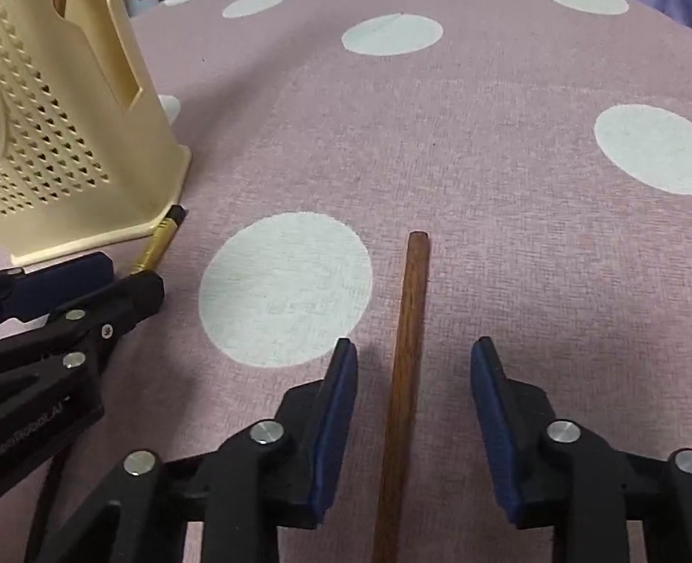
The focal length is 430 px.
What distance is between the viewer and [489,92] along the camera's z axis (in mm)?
205

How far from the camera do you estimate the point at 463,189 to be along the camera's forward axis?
0.561ft

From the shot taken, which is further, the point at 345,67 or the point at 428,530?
the point at 345,67

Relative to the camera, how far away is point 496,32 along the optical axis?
24.4 cm

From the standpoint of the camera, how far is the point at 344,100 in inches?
8.83

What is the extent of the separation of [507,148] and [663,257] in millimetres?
85

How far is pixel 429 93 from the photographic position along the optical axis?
214 mm

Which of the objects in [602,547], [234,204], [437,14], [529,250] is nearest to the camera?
[602,547]

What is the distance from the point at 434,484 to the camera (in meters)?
0.114

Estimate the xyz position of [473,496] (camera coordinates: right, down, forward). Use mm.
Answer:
(34, 62, 109)

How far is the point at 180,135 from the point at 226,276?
12.3 cm

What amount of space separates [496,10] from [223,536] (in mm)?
342

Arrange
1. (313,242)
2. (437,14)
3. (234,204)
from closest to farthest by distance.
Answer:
(313,242) < (234,204) < (437,14)

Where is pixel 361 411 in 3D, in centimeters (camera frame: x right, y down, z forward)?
(0.4, 4.1, 13.1)

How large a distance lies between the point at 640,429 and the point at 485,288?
7.2 cm

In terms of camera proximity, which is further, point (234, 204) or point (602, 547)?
point (234, 204)

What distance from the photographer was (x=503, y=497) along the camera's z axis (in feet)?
0.229

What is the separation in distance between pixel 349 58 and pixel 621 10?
8.91 inches

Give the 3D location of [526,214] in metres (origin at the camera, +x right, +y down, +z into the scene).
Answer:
(0.070, -0.026, 0.157)

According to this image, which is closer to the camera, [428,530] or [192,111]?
[428,530]

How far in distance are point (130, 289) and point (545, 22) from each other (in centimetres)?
30.2

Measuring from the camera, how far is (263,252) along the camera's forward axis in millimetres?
175

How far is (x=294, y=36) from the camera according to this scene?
0.958 feet
